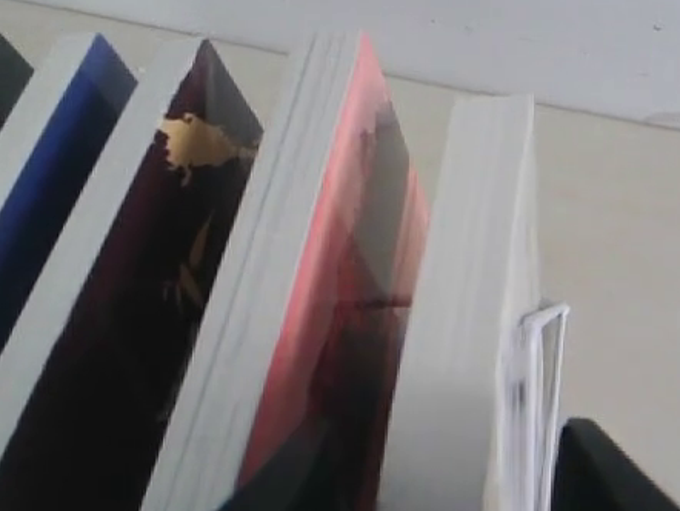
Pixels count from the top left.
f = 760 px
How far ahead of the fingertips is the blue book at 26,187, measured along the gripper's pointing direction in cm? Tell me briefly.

Roughly 6.6 cm.

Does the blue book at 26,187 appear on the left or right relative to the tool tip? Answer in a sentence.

It's left for the blue book at 26,187.

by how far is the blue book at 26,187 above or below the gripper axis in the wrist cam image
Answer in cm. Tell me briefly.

3.0 cm up in the tool frame.

